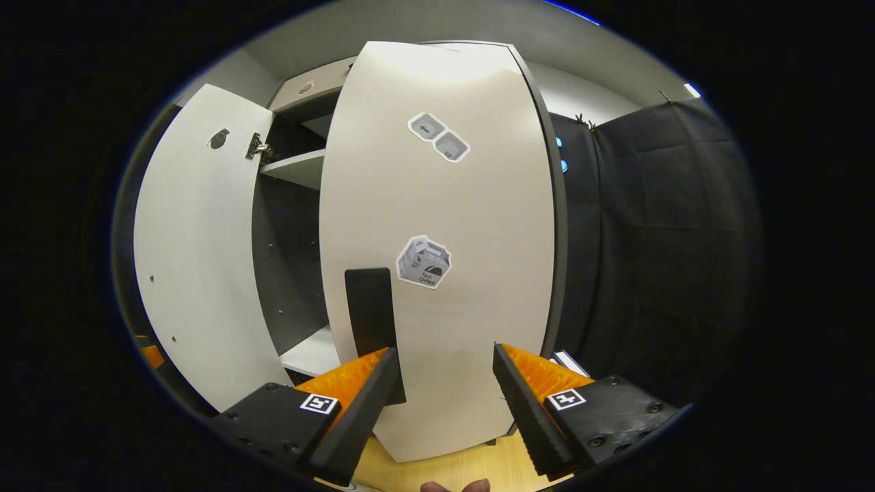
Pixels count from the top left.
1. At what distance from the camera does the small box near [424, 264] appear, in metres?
About 0.249 m.
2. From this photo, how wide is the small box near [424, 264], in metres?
0.058 m or so.
